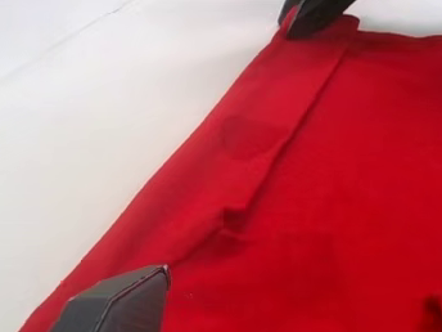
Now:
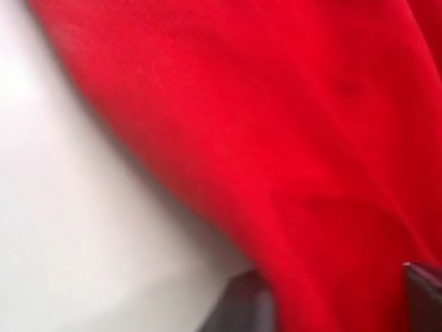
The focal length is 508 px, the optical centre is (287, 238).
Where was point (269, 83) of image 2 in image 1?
[235, 117]
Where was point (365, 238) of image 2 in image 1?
[264, 157]
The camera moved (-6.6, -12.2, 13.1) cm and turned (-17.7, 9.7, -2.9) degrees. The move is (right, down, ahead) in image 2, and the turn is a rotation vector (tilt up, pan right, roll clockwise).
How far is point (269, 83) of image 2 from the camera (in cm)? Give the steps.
Same point in image 1: (235, 117)
Lens distortion: small
Without the rotation = (235, 117) rotated by (17.7, -9.7, 2.9) degrees = (143, -82)
Shift in y = -82 − 83 = -165 px
Pixels from centre = -82 − 238 = -320 px
Depth = (focal length × move down − pixels from centre × move ahead) ÷ shift = (508 × (-12.2) − (-320) × 13.1) ÷ (-165) = (-6197.6 − (-4192)) ÷ (-165) = -2005.6 ÷ (-165) = 12.2 cm
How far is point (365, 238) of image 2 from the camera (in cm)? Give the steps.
Same point in image 1: (264, 157)
Lens distortion: small
Without the rotation = (264, 157) rotated by (17.7, -9.7, 2.9) degrees = (177, -26)
Shift in y = -26 − 238 = -264 px
Pixels from centre = -26 − 238 = -264 px
Depth = (focal length × move down − pixels from centre × move ahead) ÷ shift = (508 × (-12.2) − (-264) × 13.1) ÷ (-264) = (-6197.6 − (-3458.4)) ÷ (-264) = -2739.2 ÷ (-264) = 10.4 cm
